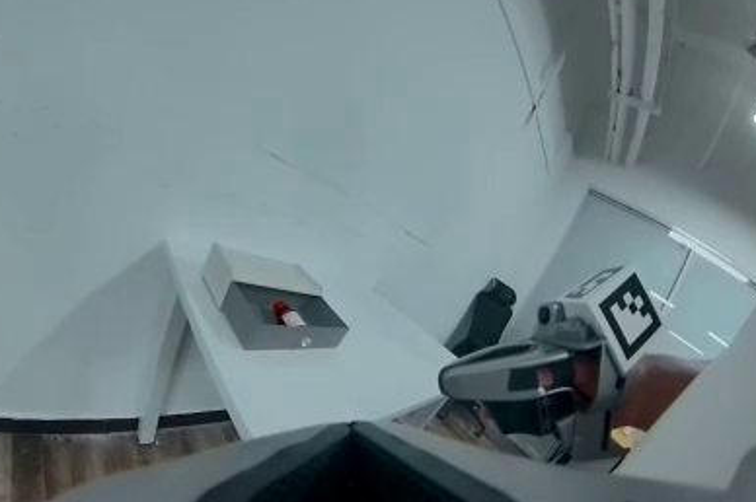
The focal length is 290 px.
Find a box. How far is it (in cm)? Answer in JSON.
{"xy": [242, 283], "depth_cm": 51.9}
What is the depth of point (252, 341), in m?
0.429
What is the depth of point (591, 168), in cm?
215.2
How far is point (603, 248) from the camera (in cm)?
207.3
